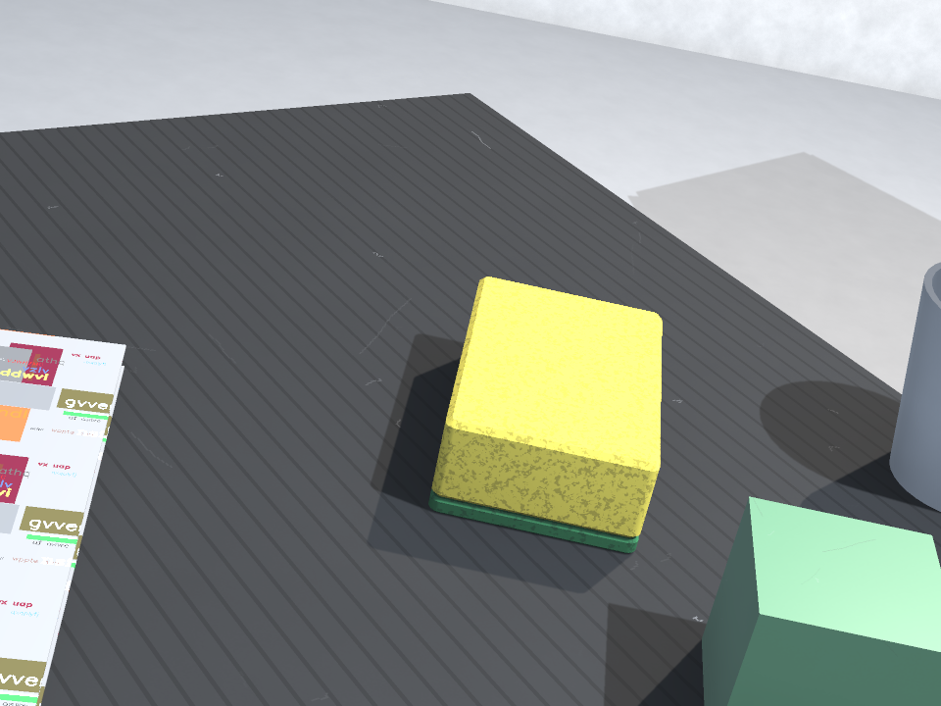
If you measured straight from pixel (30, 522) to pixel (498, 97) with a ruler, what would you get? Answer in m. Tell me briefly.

Around 2.537 metres.

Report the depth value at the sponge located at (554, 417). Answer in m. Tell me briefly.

Roughly 0.543 metres.

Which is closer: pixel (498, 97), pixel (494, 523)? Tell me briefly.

Pretty sure it's pixel (494, 523).

